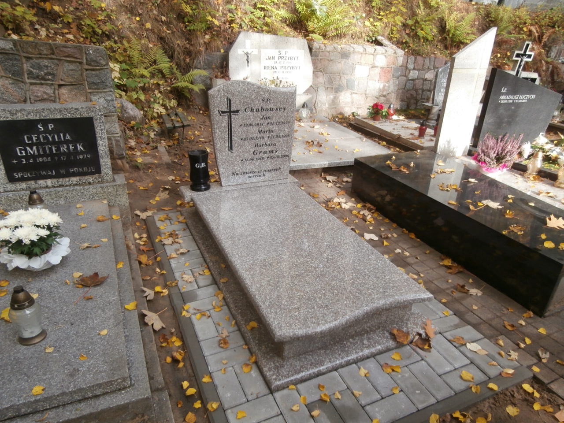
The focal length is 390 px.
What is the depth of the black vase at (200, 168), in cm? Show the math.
Edges: (198, 149), (200, 191)
True span: about 31.1 cm
Span in pixels = sqrt((200 - 198)^2 + (191 - 149)^2) = 42 px
Depth = focal length * true span / span in pixels = 390 * 31.1 / 42 = 288.8 cm
